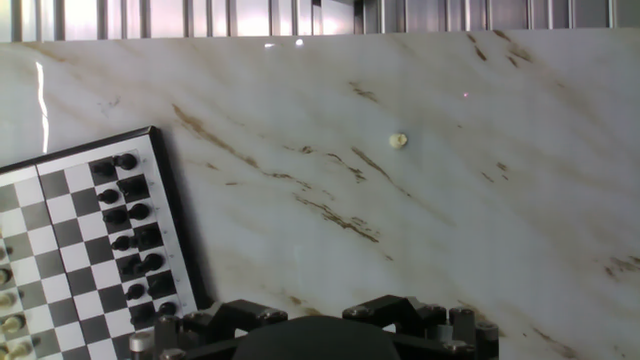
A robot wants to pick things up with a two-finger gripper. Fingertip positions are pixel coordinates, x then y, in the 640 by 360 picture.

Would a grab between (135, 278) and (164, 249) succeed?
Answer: Yes

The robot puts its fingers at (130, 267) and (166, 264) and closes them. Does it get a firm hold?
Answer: Yes

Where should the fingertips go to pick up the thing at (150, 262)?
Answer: [[141, 246], [159, 279]]

